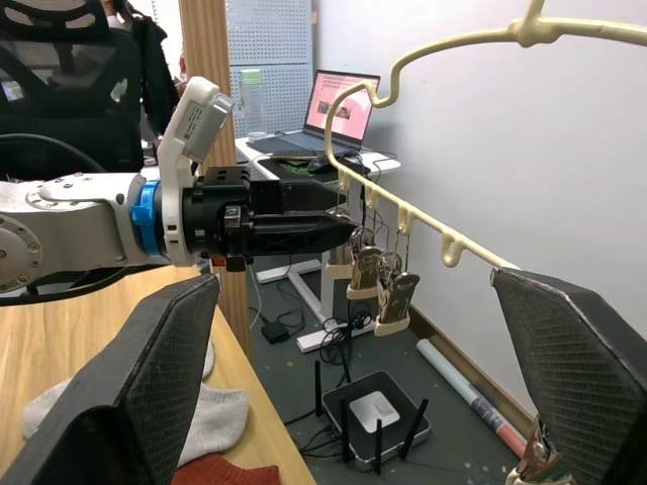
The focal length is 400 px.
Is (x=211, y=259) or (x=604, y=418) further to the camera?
(x=211, y=259)

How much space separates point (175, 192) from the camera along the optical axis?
0.768 feet

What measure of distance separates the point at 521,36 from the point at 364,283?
15.6 centimetres

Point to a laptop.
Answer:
(348,102)

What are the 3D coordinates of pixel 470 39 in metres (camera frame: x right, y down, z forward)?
(0.059, -0.079, 0.154)

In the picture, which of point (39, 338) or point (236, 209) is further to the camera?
point (39, 338)

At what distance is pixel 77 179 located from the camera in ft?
0.816

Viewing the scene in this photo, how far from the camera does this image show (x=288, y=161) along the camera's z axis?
1229 millimetres

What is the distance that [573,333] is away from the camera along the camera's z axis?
7.3 centimetres

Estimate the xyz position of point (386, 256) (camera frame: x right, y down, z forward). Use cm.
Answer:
(3.7, 0.9, 22.6)

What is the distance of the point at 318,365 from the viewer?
102.4 cm

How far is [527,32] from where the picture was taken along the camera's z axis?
12.3 centimetres

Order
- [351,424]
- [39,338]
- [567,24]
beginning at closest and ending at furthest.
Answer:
[567,24] < [39,338] < [351,424]

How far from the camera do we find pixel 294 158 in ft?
4.015

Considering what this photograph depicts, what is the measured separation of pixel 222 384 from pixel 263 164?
90.2cm

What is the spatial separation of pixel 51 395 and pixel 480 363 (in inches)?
45.49

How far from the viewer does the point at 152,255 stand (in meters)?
0.255

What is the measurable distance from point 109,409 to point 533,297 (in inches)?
3.32
